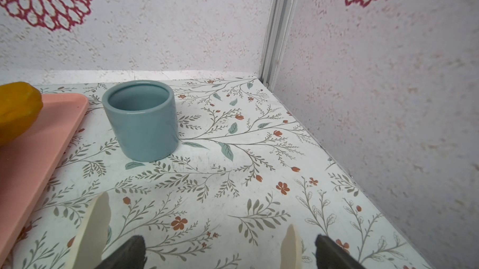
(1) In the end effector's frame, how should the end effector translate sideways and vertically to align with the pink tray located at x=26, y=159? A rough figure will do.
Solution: left by 9 inches, down by 1 inch
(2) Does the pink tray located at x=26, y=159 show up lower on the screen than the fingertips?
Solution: no
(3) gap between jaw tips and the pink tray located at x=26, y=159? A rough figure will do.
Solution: ~11 inches
